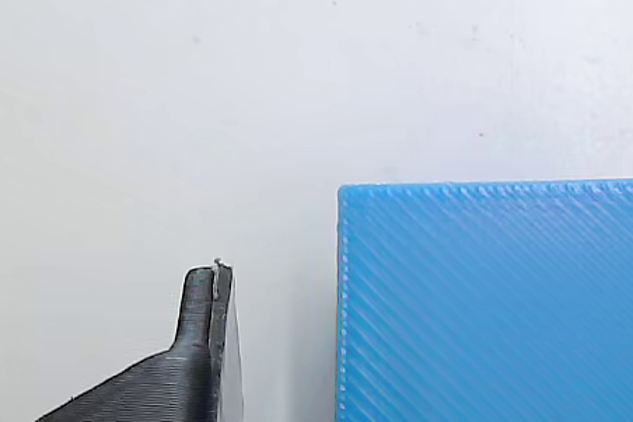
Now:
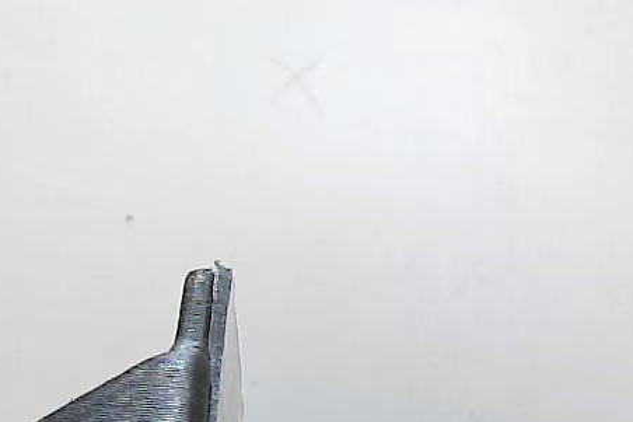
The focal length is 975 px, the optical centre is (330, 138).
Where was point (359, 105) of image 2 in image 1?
out of view
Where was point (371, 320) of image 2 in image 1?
out of view
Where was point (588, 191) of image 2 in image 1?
out of view
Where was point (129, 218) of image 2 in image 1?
out of view
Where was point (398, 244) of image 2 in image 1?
out of view
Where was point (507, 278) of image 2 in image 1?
out of view
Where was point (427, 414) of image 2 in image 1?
out of view
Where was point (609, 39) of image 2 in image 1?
out of view
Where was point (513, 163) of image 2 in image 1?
out of view
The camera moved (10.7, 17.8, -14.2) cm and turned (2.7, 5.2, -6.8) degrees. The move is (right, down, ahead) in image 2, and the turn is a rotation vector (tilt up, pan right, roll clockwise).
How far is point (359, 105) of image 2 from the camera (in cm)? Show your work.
Same point in image 1: out of view, so can't triangulate
Estimated depth ≈ 23.5 cm
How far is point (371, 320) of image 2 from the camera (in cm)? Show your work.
Same point in image 1: out of view, so can't triangulate
Estimated depth ≈ 21.6 cm
